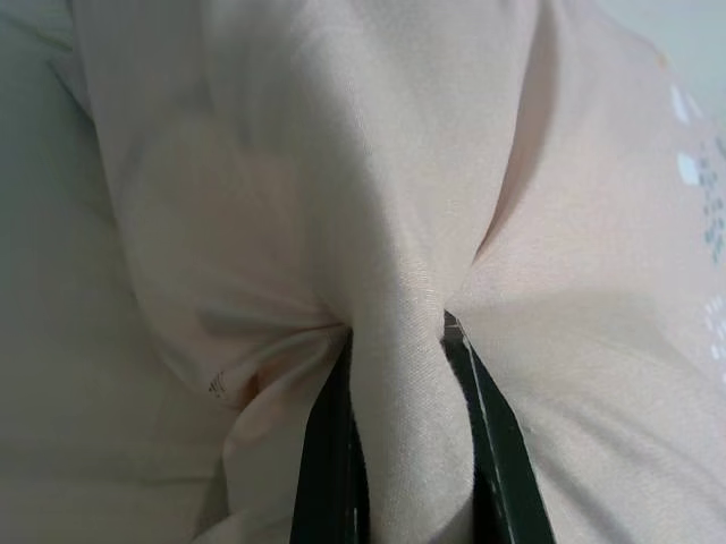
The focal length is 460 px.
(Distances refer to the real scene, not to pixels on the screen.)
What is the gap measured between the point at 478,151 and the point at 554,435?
0.061 m

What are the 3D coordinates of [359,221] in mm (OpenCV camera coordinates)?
(-1, -7, 66)

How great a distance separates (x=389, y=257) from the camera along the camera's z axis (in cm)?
6.5

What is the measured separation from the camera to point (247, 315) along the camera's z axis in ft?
0.358

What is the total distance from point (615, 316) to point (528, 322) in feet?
0.114

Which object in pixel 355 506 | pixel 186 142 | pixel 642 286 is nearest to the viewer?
pixel 355 506

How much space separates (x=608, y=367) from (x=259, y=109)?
0.342ft

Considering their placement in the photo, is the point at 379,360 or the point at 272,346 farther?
the point at 272,346

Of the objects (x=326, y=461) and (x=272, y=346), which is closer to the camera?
(x=326, y=461)

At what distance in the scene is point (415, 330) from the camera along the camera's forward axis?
0.212 feet

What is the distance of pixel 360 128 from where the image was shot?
66 mm

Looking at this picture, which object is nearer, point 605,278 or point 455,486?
point 455,486

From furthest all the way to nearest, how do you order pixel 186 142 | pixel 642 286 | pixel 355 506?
1. pixel 642 286
2. pixel 186 142
3. pixel 355 506

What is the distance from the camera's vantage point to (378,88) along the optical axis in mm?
75

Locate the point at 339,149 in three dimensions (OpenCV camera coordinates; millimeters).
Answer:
(-4, -17, 66)

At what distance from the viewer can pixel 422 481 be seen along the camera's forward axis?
6.1 cm

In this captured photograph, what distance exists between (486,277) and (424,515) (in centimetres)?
6.4

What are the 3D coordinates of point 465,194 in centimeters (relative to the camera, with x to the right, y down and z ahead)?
(2.0, -1.5, 9.3)

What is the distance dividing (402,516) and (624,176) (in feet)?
0.432

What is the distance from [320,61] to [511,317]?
7.6cm

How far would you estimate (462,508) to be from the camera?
0.202 feet

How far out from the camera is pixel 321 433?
0.223 ft

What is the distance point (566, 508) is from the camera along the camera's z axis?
8.8cm
